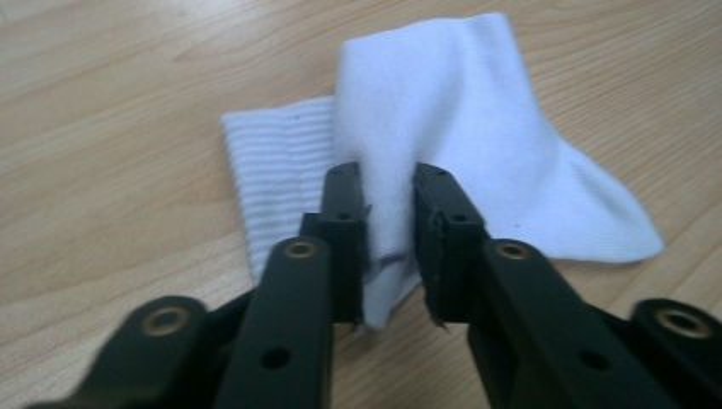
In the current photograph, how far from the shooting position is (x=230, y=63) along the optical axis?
0.141 metres

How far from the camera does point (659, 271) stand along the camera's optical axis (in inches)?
4.84

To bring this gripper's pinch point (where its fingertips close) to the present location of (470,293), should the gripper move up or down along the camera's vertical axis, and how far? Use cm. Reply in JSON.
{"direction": "down", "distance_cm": 1.8}

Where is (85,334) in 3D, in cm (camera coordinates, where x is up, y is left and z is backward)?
(-3.7, 7.7, -10.3)

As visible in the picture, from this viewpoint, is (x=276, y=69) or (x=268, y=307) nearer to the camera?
(x=268, y=307)

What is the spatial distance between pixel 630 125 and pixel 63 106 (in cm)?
21.2

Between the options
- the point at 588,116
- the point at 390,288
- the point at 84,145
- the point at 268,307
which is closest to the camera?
the point at 268,307

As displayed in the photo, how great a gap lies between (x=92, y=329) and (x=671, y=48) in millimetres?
245

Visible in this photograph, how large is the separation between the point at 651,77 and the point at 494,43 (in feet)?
0.257

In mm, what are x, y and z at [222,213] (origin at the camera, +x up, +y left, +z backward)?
(-3, 45, -119)

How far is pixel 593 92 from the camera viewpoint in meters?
0.150

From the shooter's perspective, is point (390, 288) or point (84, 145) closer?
point (390, 288)

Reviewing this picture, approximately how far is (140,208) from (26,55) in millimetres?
79

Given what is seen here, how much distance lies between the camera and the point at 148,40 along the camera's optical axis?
142 millimetres

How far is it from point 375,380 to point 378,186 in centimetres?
5.5

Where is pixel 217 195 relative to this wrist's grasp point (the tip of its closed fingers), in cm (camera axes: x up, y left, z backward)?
(0.5, 5.7, -1.0)

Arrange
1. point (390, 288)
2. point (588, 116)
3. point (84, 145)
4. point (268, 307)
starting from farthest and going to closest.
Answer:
point (588, 116)
point (84, 145)
point (390, 288)
point (268, 307)

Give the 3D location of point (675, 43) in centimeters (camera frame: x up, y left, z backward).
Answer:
(7.2, -14.0, -16.4)

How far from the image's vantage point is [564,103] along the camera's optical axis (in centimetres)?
14.6

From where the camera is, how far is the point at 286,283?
0.217 feet

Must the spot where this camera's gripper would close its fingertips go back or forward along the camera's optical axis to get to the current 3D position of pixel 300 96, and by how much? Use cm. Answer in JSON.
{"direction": "forward", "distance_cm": 2.6}

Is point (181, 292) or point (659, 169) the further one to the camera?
point (659, 169)

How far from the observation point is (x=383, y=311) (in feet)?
0.322

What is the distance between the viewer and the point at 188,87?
135 millimetres

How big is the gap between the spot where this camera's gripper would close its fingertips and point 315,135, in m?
0.035

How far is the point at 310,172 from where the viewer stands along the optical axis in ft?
0.365

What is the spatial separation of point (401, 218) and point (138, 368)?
0.213 feet
